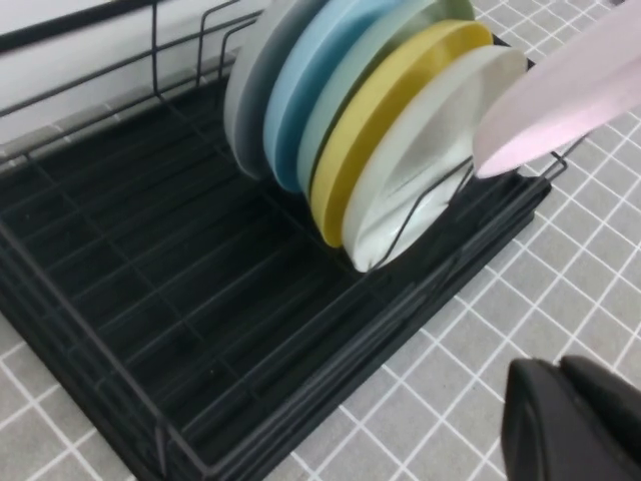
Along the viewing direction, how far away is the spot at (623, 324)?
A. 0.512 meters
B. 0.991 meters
A
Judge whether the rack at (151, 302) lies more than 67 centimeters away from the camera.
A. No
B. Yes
A
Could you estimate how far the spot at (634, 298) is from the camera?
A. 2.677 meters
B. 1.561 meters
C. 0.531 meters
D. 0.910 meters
C
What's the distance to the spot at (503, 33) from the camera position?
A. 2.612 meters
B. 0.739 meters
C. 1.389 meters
B
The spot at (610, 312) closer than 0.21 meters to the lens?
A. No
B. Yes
A
